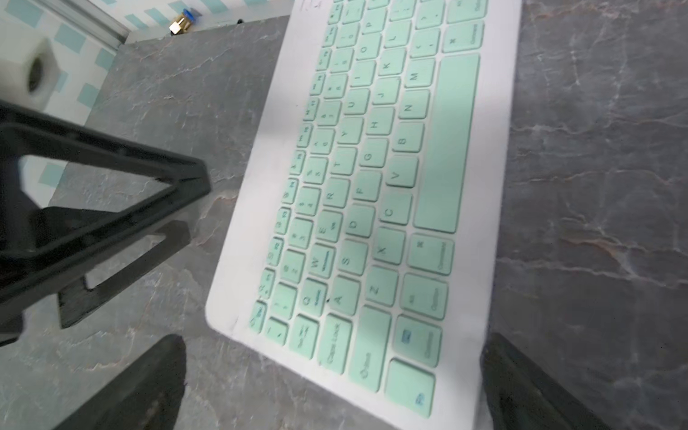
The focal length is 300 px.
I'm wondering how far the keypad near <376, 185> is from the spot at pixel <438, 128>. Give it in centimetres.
4.0cm.
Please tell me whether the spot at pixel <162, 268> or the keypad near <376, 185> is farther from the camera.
The spot at pixel <162, 268>.
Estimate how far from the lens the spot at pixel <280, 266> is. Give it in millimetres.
177mm.
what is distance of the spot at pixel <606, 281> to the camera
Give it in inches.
4.5in.
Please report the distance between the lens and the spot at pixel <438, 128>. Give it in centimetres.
14.9cm.
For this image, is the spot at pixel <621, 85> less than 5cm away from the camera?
No.
